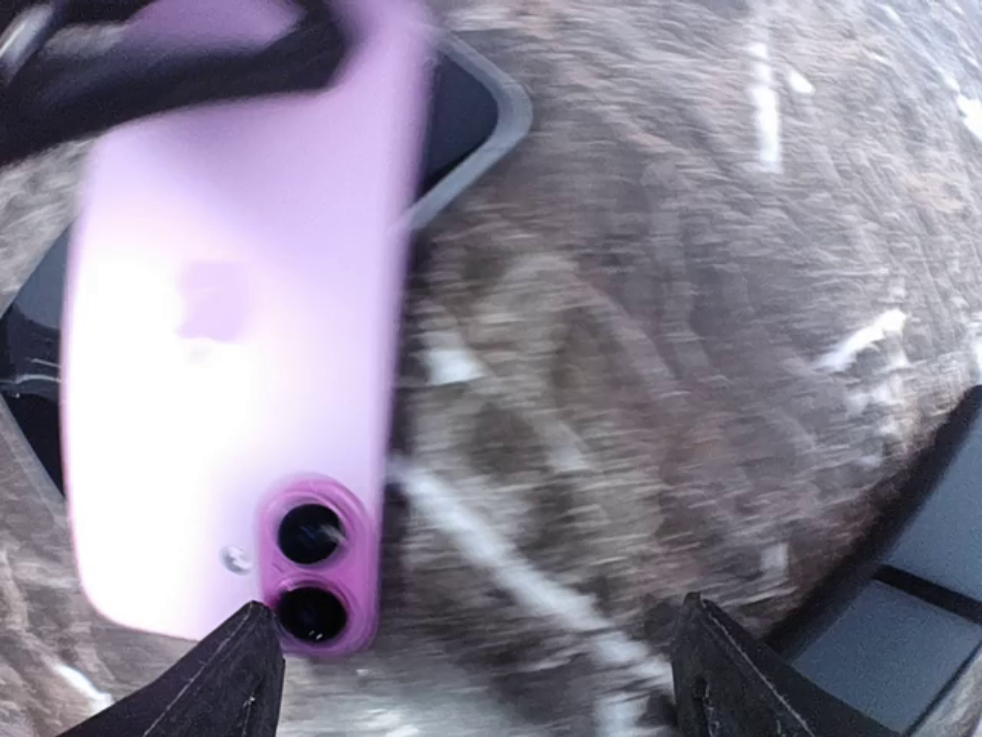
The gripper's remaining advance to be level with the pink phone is thirty millimetres.
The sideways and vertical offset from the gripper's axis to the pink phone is forty-seven millimetres left and sixty-six millimetres up.
